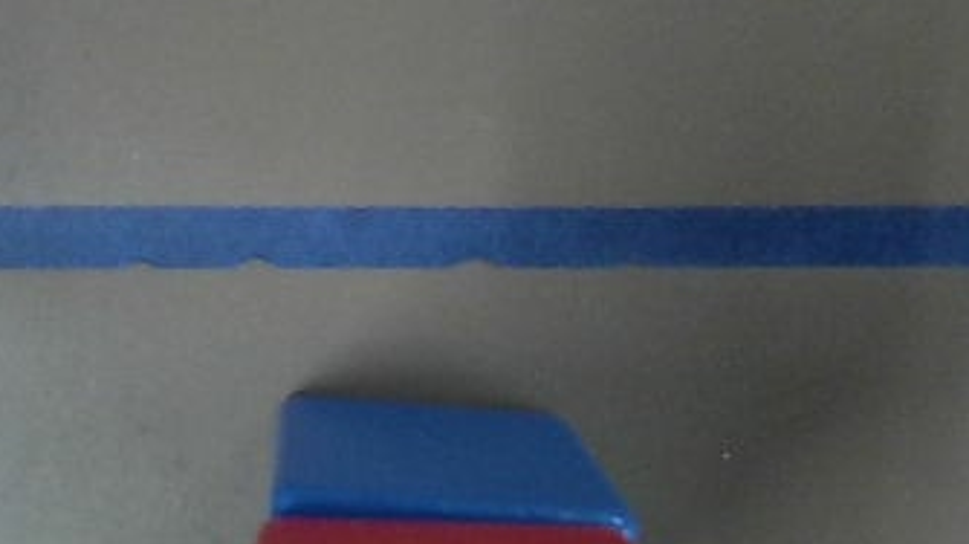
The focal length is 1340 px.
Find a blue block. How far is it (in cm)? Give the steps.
Pixel: (360, 458)
Endpoints: (278, 454), (601, 473)
Apparent span = sqrt((601 - 278)^2 + (473 - 454)^2) = 324 px
True span: about 4.7 cm
Distance = focal length * true span / apparent span = 1340 * 4.7 / 324 = 19.4 cm
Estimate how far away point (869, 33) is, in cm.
21.0
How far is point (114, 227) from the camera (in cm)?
21.4
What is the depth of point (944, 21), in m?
0.210
